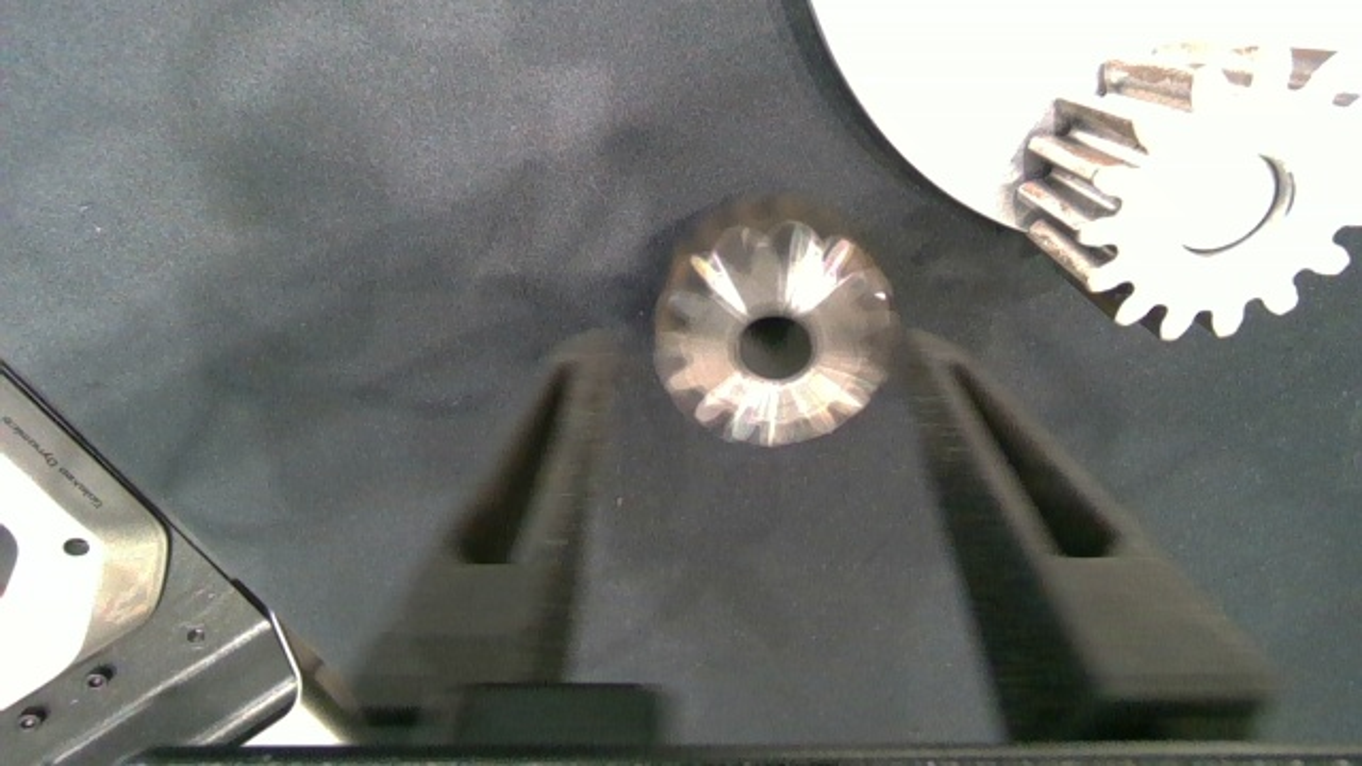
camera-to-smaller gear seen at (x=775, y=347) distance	11 cm
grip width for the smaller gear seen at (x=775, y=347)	4 cm
